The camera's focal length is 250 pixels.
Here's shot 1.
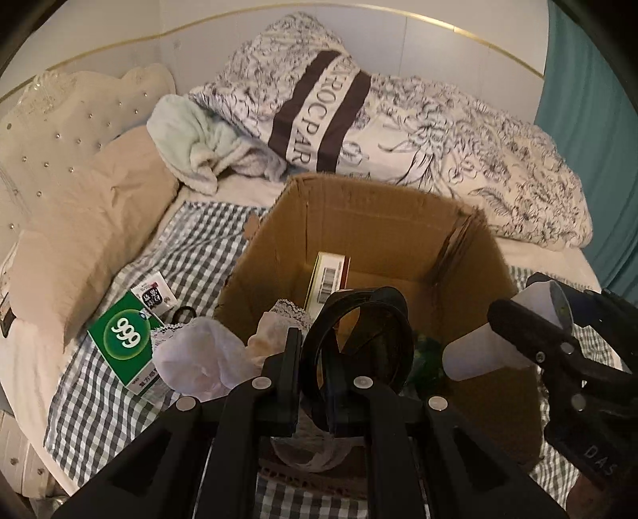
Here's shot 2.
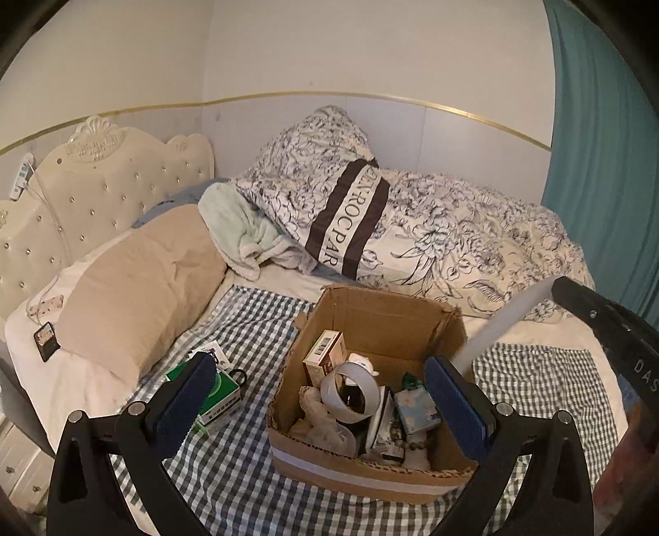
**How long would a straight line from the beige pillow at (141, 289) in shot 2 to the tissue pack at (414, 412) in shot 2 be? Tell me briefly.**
About 54.1 centimeters apart.

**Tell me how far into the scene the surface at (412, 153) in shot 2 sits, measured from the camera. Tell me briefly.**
The surface at (412, 153) in shot 2 sits about 107.7 centimeters away.

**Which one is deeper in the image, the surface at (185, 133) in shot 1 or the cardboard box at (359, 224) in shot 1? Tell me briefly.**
The surface at (185, 133) in shot 1 is further.

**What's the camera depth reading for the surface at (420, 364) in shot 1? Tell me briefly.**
The camera is 24.2 centimeters from the surface at (420, 364) in shot 1.

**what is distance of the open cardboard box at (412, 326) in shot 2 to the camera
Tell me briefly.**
Looks like 41.3 centimeters.

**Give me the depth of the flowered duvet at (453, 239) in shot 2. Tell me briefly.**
It's about 56.7 centimeters away.

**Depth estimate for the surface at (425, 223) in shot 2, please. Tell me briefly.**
It's 57.2 centimeters away.

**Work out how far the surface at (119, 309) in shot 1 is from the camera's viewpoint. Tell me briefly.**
Maybe 21.1 centimeters.

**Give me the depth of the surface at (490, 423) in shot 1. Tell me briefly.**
Looks like 13.7 centimeters.

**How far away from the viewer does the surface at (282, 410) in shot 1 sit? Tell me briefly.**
Close to 6.9 centimeters.

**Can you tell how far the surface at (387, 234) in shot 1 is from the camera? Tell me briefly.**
29.1 centimeters from the camera.

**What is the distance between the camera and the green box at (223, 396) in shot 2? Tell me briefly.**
Around 30.7 centimeters.

